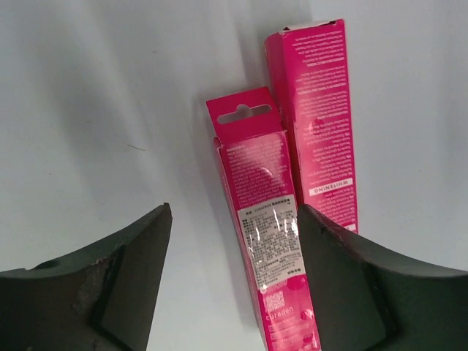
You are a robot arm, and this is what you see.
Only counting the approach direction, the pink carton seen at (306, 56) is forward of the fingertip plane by 51 millimetres.
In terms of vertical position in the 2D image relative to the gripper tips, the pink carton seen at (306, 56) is further up.
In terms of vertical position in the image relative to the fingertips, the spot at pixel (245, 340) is further down.
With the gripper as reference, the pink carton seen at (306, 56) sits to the right.
